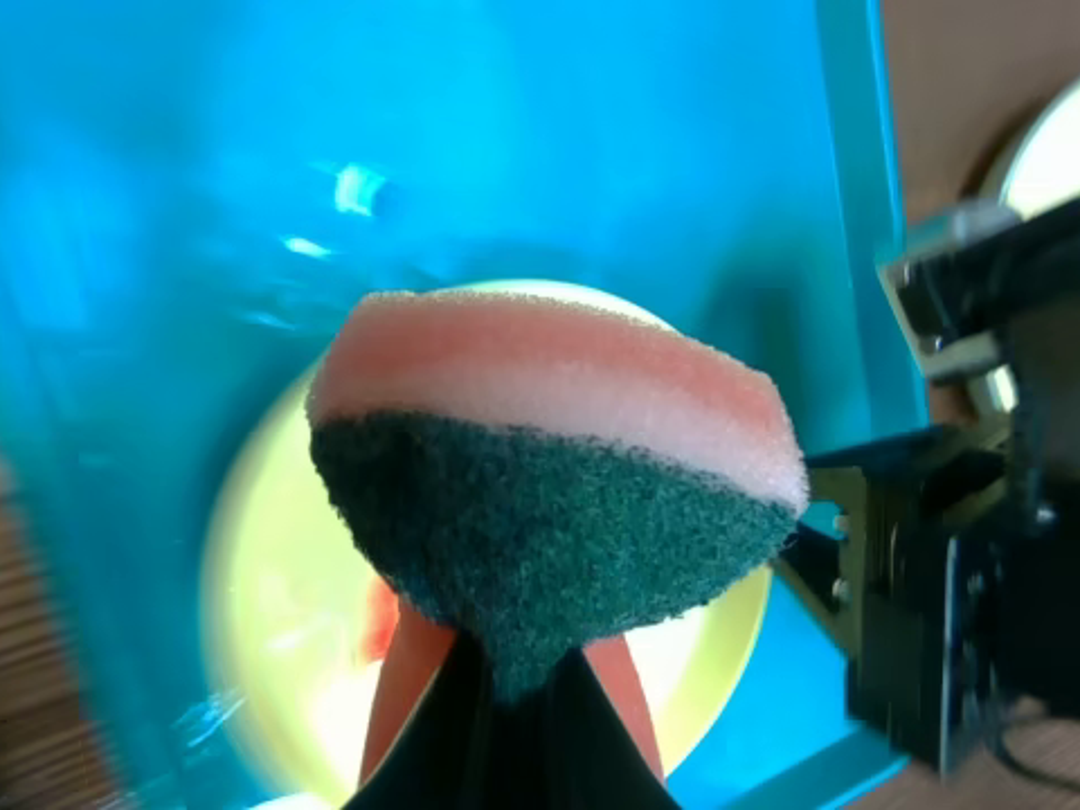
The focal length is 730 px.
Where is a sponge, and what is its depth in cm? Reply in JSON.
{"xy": [559, 453], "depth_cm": 7.3}
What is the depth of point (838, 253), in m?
0.278
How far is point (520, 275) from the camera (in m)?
0.235
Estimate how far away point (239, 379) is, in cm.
20.9
